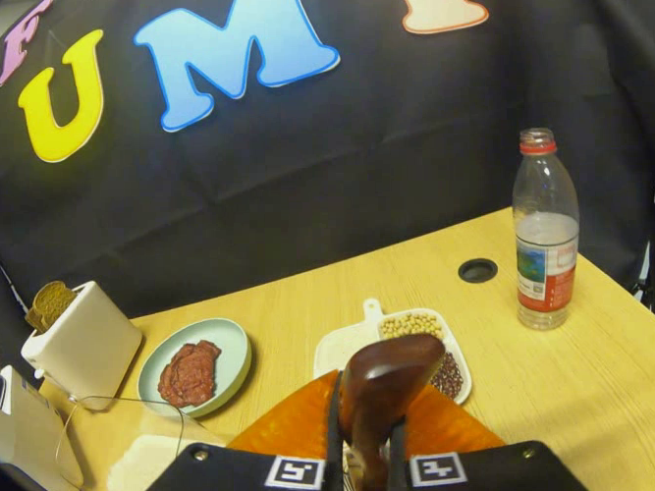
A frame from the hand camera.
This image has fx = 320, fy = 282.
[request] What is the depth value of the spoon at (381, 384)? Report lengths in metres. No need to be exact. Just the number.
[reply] 0.08
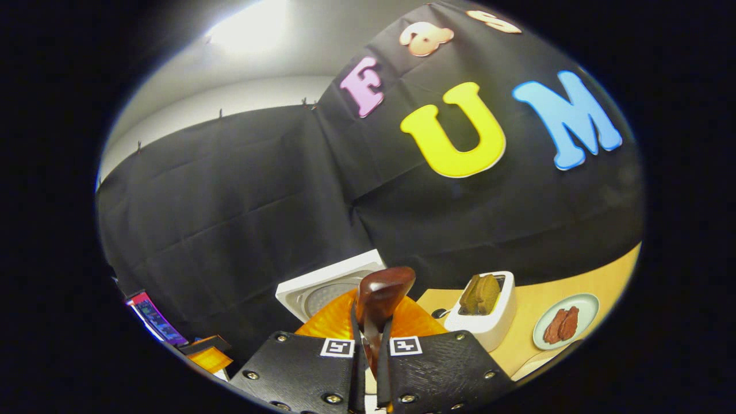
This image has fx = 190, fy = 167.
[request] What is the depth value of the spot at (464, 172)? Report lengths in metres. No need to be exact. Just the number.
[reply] 0.49
